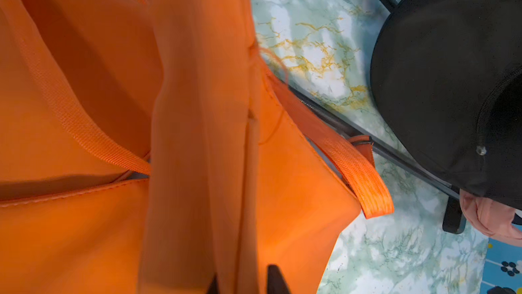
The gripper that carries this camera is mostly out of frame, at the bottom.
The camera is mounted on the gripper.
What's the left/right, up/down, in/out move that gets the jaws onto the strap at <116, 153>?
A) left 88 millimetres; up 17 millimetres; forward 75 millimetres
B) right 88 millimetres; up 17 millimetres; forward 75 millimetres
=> A
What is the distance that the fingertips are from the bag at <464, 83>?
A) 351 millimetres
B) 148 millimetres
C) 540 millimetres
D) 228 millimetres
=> A
